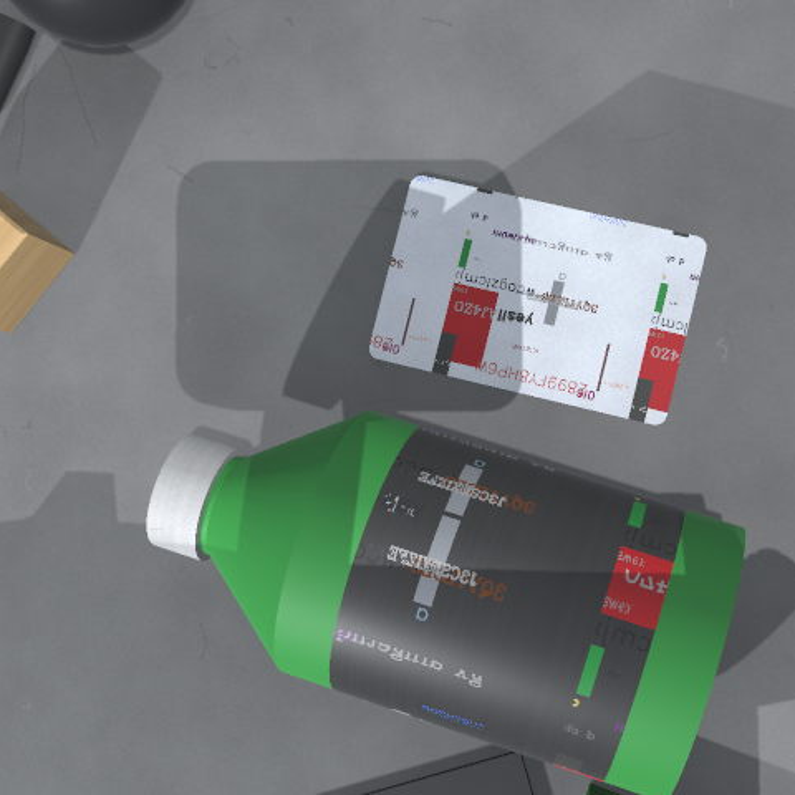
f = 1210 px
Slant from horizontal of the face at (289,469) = 50°
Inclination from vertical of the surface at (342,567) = 87°
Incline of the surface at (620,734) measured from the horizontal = 32°
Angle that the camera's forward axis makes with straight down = 12°
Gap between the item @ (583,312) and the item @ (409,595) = 2.6 cm
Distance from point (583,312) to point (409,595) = 10.6 cm
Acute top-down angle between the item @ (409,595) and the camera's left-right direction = 18°
